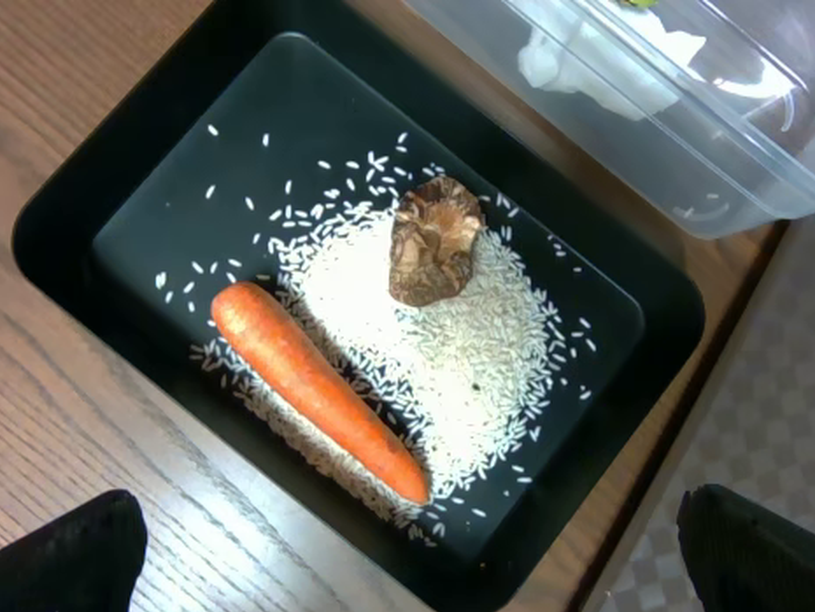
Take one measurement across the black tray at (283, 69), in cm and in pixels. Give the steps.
Actual size ~ 27.2 cm
Opposite edges: (129, 96), (598, 474)
Apparent size = sqrt((598 - 129)**2 + (474 - 96)**2) = 602 px
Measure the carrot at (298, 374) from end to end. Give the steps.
Actual size ~ 12.9 cm
Opposite edges: (225, 290), (408, 500)
Apparent size = sqrt((408 - 225)**2 + (500 - 290)**2) = 279 px
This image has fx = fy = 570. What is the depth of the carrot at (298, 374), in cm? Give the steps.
Distance = focal length * actual size / apparent size = 570 * 12.9 / 279 = 26.4 cm
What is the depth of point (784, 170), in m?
0.21
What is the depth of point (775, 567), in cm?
7.3
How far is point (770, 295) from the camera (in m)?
0.30
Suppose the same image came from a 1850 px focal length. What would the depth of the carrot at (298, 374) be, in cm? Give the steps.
Distance = focal length * actual size / apparent size = 1850 * 12.9 / 279 = 85.5 cm
